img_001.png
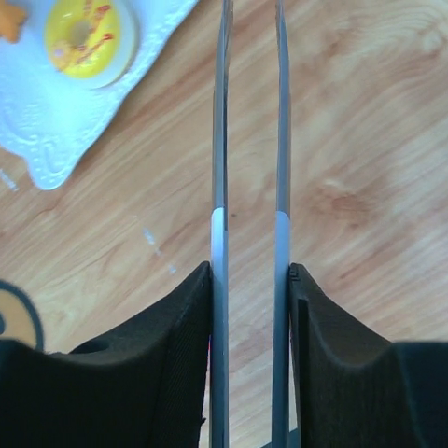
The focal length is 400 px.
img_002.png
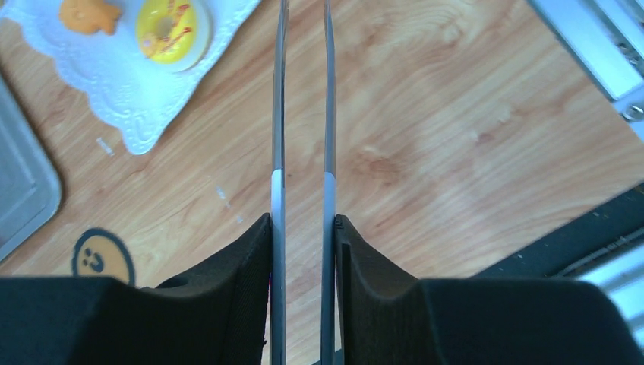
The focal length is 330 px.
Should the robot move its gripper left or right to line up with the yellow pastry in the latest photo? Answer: left
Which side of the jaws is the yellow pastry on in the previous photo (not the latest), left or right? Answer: left
